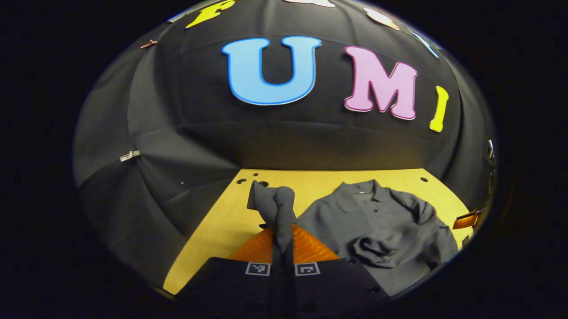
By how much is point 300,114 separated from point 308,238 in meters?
0.450

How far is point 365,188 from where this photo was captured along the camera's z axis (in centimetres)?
49.4

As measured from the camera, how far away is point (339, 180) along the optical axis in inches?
22.36

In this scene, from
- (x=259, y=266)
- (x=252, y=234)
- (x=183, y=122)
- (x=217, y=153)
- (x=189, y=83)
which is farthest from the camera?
(x=217, y=153)

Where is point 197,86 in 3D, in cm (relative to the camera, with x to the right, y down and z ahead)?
(-32.8, -32.9, 39.2)

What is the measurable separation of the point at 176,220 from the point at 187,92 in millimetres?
652

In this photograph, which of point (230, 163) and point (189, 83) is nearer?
point (189, 83)

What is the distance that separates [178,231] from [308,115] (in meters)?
0.825

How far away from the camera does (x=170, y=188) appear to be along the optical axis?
1.613 feet

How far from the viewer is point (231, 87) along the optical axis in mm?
400

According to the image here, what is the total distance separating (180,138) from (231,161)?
11.00 inches

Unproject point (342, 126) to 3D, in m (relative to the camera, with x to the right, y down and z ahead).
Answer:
(0.222, -0.153, 0.486)

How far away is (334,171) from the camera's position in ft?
2.101

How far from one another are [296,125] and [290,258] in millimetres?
481

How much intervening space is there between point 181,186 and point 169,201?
110 mm

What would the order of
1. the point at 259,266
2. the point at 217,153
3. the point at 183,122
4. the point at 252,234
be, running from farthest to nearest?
the point at 217,153 > the point at 183,122 > the point at 252,234 > the point at 259,266

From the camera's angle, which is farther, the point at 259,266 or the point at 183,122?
the point at 183,122

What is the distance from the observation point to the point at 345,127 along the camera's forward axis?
1.597ft

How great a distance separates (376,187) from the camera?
470 millimetres

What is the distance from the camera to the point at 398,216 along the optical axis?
1.048 feet

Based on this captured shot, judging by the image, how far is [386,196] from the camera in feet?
1.379

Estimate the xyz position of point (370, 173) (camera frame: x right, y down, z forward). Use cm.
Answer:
(42.5, 5.9, 59.9)
